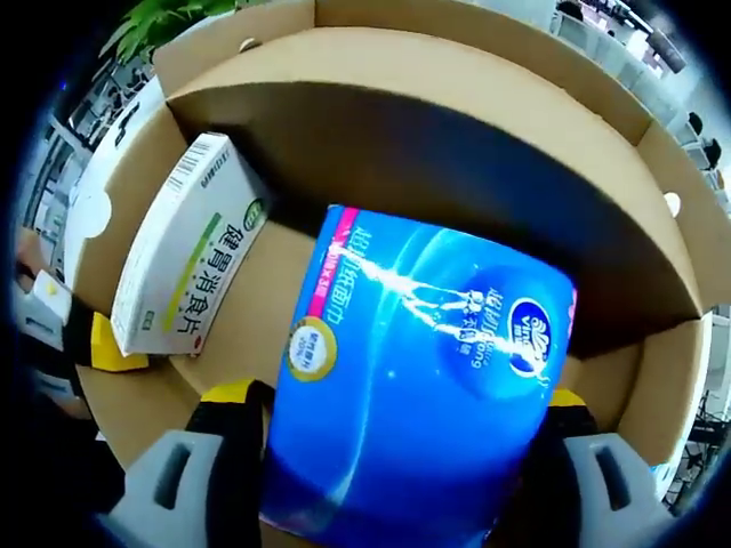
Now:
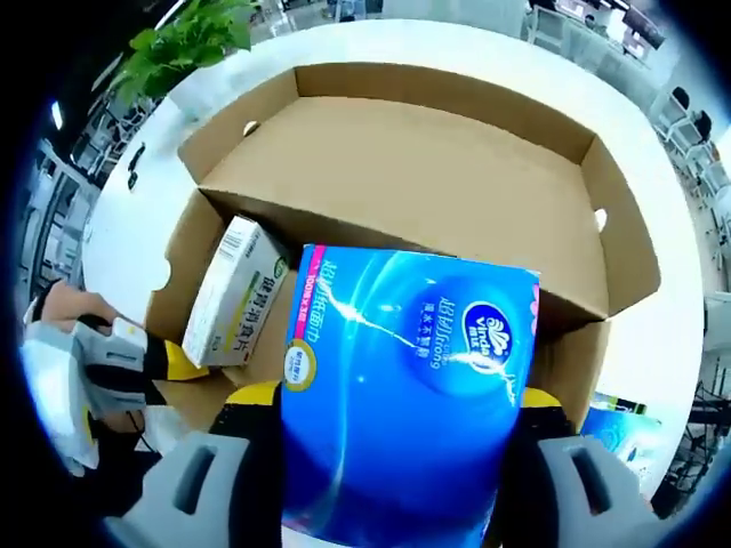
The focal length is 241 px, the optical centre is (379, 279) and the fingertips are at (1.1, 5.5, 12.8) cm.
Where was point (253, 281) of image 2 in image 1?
[209, 228]
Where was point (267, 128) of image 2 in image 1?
[271, 45]
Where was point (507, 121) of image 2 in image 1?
[561, 79]
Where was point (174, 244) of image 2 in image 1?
[119, 174]
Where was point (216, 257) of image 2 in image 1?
[163, 189]
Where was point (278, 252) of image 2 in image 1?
[252, 191]
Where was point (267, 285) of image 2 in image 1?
[232, 239]
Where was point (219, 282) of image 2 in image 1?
[158, 224]
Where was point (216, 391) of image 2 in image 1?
[162, 390]
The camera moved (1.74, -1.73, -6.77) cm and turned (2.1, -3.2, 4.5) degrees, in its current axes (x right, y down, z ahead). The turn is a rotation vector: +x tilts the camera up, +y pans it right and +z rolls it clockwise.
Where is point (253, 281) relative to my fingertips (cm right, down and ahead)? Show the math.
In image 1: (209, 228)
Lens distortion: too large to triangulate
Depth by eye: about 16.9 cm
Right of the camera: about -9.8 cm
Down from the camera: about 0.1 cm
From the fingertips = (right, down, depth) - fingertips = (-9.8, 0.1, 16.9) - (1.1, 5.5, 12.8) = (-10.9, -5.4, 4.1) cm
Is that point where the fingertips would close? no
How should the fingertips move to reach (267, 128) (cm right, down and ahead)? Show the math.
In image 1: (271, 45)
Lens distortion: too large to triangulate
Depth by eye: about 16.9 cm
Right of the camera: about -10.1 cm
Down from the camera: about -13.7 cm
From the fingertips = (right, down, depth) - fingertips = (-10.1, -13.7, 16.9) - (1.1, 5.5, 12.8) = (-11.2, -19.2, 4.1) cm
Is that point where the fingertips would close? no
